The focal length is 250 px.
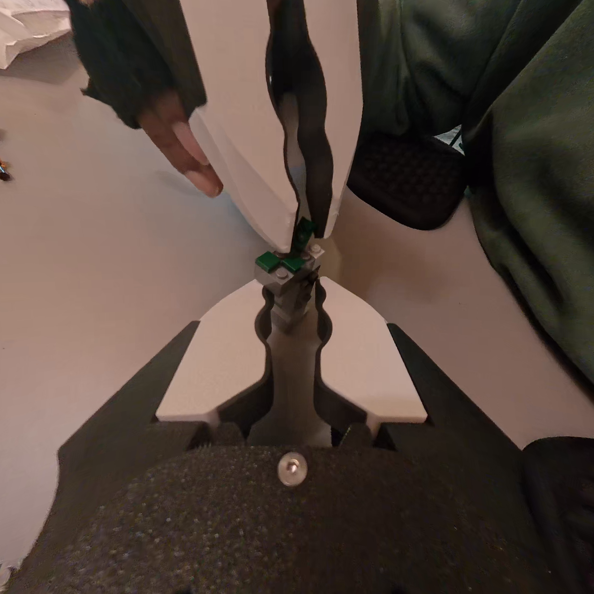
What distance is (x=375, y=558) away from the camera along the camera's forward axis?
3.9 cm

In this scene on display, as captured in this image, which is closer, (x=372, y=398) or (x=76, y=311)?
(x=372, y=398)

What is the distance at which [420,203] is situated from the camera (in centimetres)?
24.9

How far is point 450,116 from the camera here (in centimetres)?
28.2

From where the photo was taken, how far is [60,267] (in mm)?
160

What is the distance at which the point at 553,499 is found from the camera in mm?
136

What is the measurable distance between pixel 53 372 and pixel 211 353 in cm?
11.6

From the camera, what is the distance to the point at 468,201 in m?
0.305

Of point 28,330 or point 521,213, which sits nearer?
point 28,330

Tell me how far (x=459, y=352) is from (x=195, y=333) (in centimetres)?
19.4

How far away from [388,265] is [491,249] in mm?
122

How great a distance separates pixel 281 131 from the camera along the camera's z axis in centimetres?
8.4

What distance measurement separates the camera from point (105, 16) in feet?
0.220

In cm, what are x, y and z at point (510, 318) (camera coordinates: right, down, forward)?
(18.8, 1.9, 22.0)

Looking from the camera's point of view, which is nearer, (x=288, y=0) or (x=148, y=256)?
(x=288, y=0)

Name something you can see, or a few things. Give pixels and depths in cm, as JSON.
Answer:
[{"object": "small grey sub-assembly", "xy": [282, 279], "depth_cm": 10.6}]

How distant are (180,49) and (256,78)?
2.2 centimetres

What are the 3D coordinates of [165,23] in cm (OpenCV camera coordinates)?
(-3.2, -6.7, 6.1)
